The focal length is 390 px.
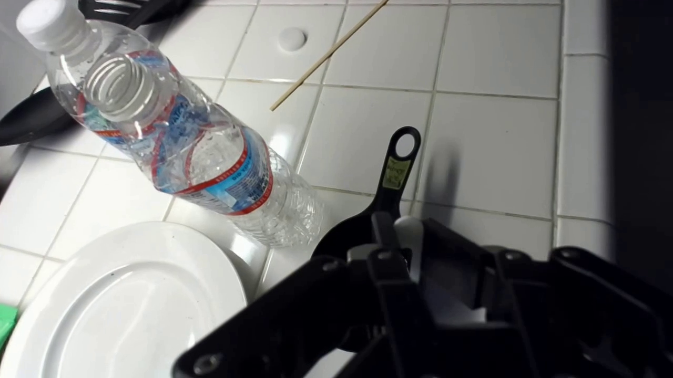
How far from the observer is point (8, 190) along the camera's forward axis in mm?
420

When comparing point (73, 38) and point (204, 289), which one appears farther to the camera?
point (204, 289)

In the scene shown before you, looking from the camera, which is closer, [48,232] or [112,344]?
[112,344]

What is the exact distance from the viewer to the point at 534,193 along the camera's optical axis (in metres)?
0.298

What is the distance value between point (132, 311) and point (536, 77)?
0.401m

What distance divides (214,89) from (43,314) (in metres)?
0.262

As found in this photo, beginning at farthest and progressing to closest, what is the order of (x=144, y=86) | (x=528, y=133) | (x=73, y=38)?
(x=528, y=133), (x=73, y=38), (x=144, y=86)

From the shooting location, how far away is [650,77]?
1.043 feet

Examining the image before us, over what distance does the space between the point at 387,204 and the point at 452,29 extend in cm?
21.5

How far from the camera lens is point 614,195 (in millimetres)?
286

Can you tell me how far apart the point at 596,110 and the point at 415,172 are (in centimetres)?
15.4

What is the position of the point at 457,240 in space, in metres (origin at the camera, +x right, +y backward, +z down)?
(0.042, -0.137, 0.017)

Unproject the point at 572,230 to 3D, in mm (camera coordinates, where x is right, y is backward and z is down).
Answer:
(170, -280, 28)

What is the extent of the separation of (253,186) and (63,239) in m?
0.279

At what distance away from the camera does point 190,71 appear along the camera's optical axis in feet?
1.447

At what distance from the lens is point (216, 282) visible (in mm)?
304

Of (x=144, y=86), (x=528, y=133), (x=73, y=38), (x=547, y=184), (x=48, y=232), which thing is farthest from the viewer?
(x=48, y=232)

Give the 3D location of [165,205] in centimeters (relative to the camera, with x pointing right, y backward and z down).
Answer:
(-16.7, -37.1, 1.3)

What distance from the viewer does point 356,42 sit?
0.404 metres

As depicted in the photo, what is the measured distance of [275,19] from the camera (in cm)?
44.7

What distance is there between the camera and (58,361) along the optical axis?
1.033ft

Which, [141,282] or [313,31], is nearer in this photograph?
[141,282]

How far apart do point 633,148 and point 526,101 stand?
8.7cm
